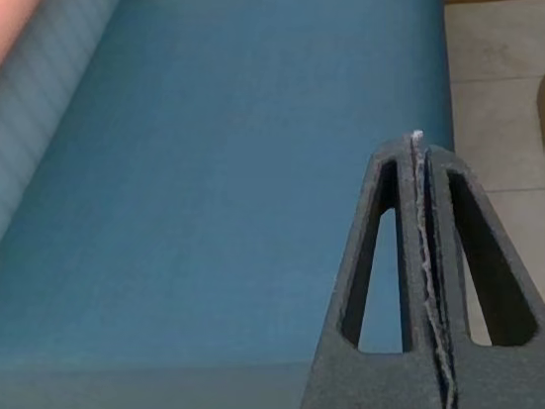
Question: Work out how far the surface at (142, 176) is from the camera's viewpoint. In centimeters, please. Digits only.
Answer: 74.0

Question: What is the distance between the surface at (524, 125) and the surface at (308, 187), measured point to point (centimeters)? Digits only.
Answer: 77.3

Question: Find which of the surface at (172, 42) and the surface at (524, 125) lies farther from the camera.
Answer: surface at (524, 125)

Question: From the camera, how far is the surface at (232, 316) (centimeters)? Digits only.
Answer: 59.2

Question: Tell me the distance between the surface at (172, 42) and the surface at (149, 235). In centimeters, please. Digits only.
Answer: 34.1

